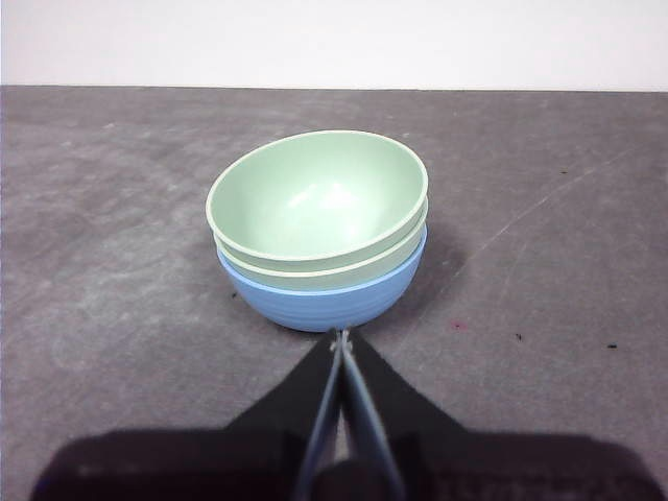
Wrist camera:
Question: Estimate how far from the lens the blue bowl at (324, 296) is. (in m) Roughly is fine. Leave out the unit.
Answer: 0.25

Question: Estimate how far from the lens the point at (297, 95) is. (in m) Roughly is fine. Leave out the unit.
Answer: 0.75

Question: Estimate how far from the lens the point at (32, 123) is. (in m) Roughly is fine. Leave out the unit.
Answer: 0.69

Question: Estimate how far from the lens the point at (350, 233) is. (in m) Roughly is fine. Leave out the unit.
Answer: 0.35

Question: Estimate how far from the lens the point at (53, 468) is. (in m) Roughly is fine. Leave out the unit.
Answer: 0.05

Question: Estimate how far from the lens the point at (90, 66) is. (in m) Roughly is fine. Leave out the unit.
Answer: 0.83

